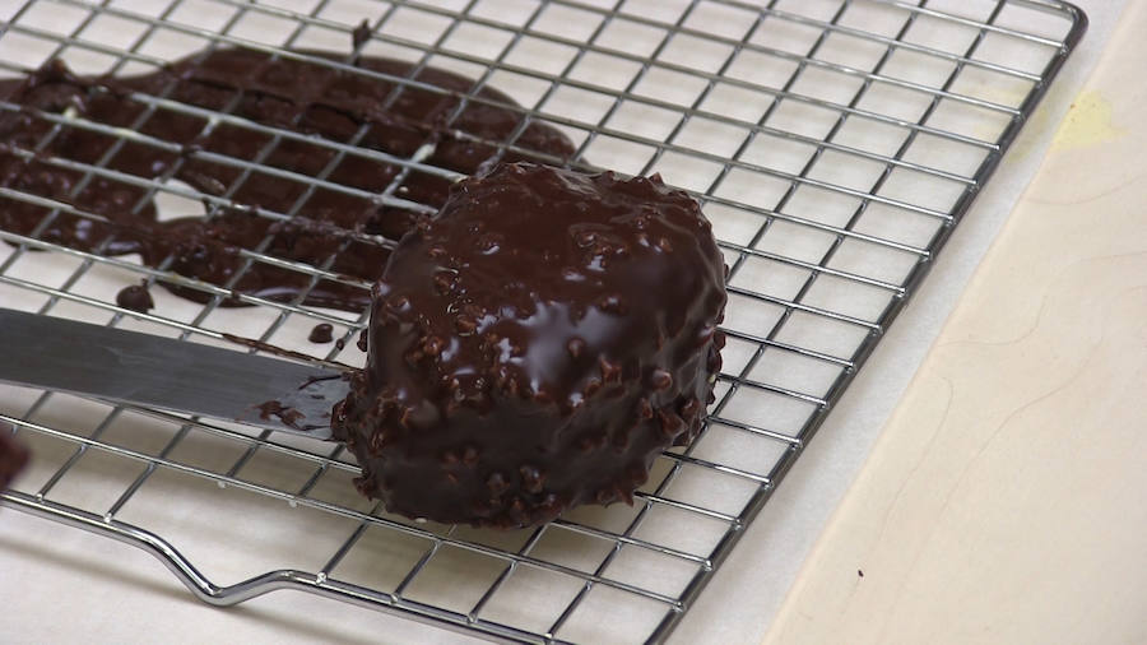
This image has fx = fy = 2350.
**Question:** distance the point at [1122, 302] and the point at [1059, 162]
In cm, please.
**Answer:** Roughly 4.8 cm

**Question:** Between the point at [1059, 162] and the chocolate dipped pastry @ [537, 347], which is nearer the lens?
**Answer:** The chocolate dipped pastry @ [537, 347]

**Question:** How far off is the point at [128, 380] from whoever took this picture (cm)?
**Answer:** Roughly 47.5 cm

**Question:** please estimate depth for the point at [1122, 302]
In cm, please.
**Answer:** Roughly 50.3 cm

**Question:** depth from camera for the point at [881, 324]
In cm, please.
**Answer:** Roughly 49.1 cm

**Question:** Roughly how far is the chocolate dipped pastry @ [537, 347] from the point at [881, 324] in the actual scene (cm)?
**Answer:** Roughly 9.3 cm

